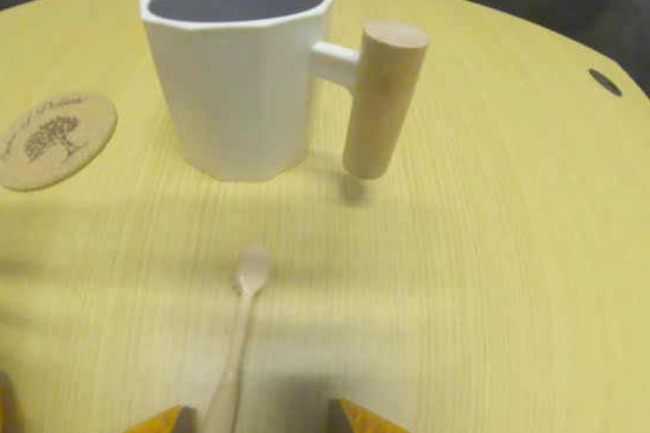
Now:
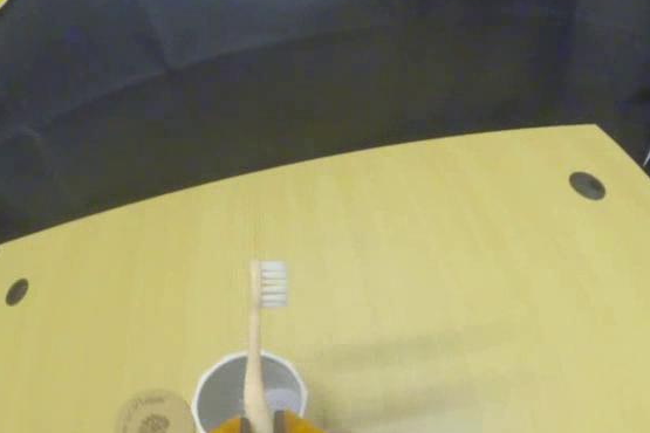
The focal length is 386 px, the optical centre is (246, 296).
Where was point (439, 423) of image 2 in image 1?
[454, 178]
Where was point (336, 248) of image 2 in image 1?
[339, 23]
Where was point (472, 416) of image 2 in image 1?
[493, 186]
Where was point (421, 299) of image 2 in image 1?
[430, 74]
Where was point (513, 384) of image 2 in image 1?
[535, 177]
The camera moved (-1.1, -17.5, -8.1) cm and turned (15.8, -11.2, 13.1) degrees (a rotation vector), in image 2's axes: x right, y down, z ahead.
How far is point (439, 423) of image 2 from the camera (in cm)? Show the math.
Same point in image 1: (454, 178)
Lens distortion: too large to triangulate
Estimated depth ≈ 27.3 cm
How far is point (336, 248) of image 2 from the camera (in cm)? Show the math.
Same point in image 1: (339, 23)
Lens distortion: too large to triangulate
Estimated depth ≈ 41.9 cm
